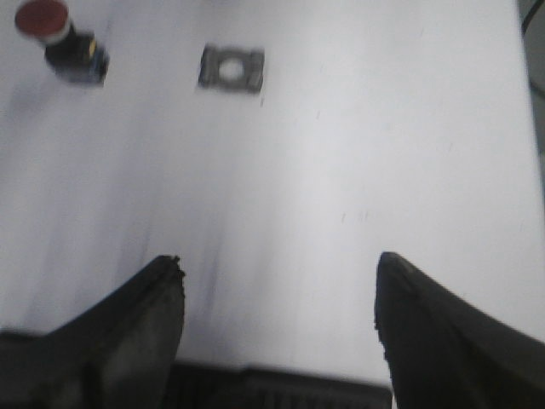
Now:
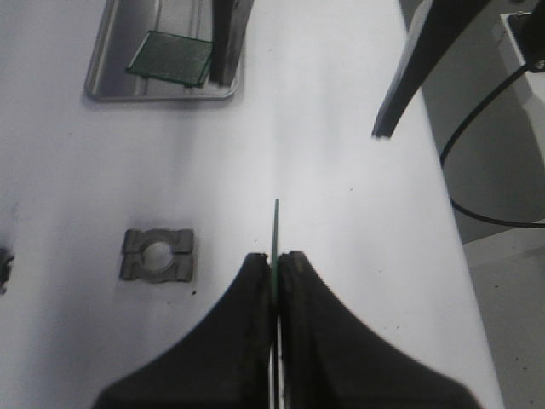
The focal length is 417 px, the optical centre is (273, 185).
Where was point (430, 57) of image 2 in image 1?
moved
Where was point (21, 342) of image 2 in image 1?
[116, 126]
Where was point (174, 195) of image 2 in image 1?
[248, 21]
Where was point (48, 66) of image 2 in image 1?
out of view
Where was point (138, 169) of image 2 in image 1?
out of view
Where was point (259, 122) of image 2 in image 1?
out of view
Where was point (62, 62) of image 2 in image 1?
out of view
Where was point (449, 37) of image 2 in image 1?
moved
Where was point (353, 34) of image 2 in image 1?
out of view
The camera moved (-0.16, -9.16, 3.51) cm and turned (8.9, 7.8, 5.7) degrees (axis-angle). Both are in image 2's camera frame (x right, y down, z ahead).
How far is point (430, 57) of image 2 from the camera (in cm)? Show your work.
Same point in image 1: it moved, so can't triangulate
Estimated depth ≈ 17.5 cm
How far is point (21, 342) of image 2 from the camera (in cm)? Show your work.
Same point in image 1: (116, 126)
Lens distortion: small
Corrected for the turn = (116, 126) rotated by (-8.9, -7.8, -5.7) degrees = (46, 209)
Shift in y = 209 - 342 = -133 px
Pixels from centre = 209 - 185 = 24 px
Depth = (focal length × move down - pixels from centre × move ahead) / shift = (417 × (-9.16) - 24 × 3.51) / (-133) = (-3819.72 - 84.24) / (-133) = -3903.96 / (-133) = 29.4 cm
